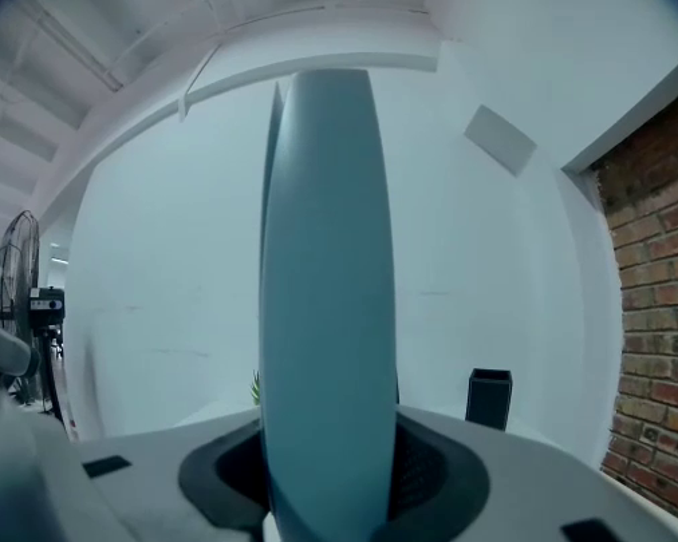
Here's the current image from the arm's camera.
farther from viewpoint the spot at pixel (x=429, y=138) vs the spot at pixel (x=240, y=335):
the spot at pixel (x=429, y=138)
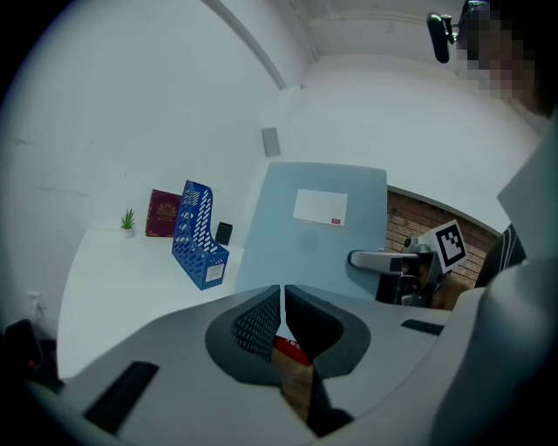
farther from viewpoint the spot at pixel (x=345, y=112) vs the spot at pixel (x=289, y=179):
the spot at pixel (x=345, y=112)
